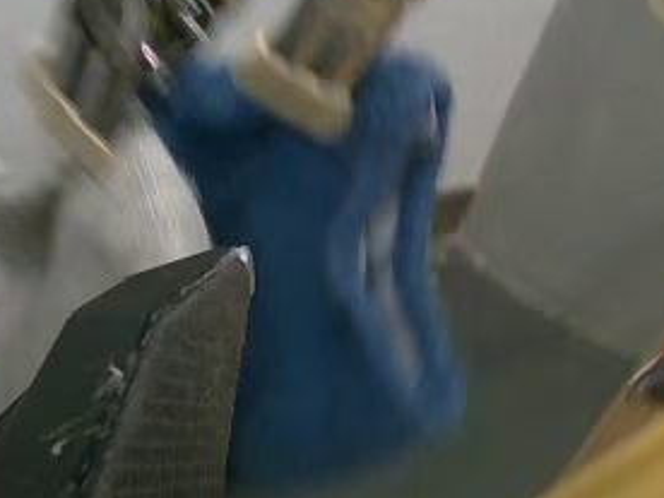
Along the viewing direction, how far away is the point at <109, 402>?
A: 41 mm B: 73 mm C: 130 mm

B

please estimate depth for the point at <159, 292>
A: 131 mm B: 87 mm

B

Tell which is farther away: the point at <174, 208> or the point at <107, 441>.
A: the point at <174, 208> B: the point at <107, 441>

A

Determine whether the point at <85, 422> or the point at <186, 275> is closer to the camera.
A: the point at <186, 275> B: the point at <85, 422>

B

In this picture, how far from the camera is the point at <203, 388>?
A: 23 mm B: 174 mm C: 45 mm D: 88 mm

D

